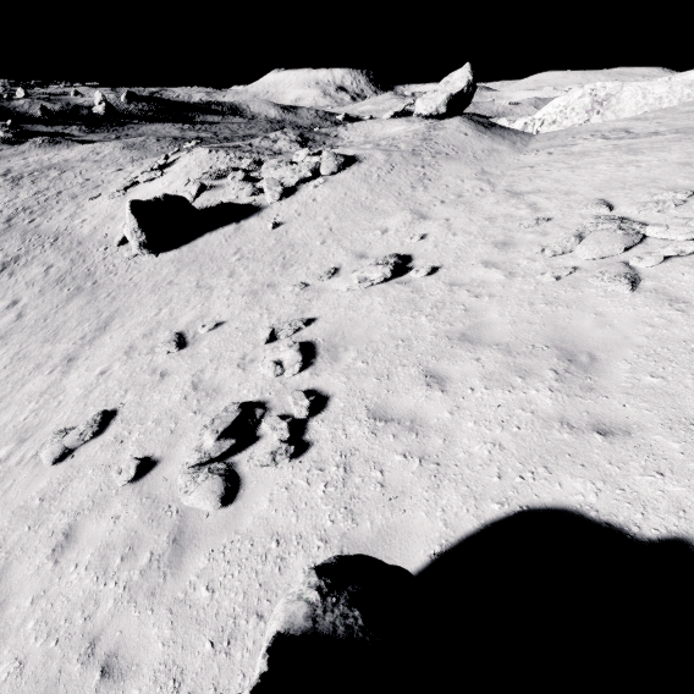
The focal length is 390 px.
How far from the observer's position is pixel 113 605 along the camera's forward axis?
187 inches

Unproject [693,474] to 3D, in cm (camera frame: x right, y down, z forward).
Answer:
(351, 129, 403)

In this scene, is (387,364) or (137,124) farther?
(137,124)

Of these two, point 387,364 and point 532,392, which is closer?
point 532,392

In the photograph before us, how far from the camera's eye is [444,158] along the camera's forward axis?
18.4 meters

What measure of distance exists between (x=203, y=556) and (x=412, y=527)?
263cm

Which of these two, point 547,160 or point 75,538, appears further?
point 547,160

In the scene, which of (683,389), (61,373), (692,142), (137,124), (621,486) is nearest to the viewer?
(621,486)

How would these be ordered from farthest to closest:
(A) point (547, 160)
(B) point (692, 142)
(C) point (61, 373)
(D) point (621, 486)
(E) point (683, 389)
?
1. (A) point (547, 160)
2. (B) point (692, 142)
3. (C) point (61, 373)
4. (E) point (683, 389)
5. (D) point (621, 486)

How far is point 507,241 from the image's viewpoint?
9.83m

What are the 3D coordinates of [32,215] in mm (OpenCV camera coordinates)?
(-20110, -8408, 24570)

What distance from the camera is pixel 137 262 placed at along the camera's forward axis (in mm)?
16748

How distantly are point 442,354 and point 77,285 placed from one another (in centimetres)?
1614

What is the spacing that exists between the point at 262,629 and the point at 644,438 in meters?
4.64

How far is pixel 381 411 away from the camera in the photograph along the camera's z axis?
20.1ft

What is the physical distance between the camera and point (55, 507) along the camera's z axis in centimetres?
647

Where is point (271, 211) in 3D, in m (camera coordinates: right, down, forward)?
(-3.41, -6.12, 17.48)

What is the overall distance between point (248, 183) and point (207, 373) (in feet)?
50.1

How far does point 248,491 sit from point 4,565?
3804 mm

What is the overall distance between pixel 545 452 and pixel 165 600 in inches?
188

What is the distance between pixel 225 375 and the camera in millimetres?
8240

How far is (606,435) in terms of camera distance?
183 inches

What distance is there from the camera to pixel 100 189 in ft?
89.2
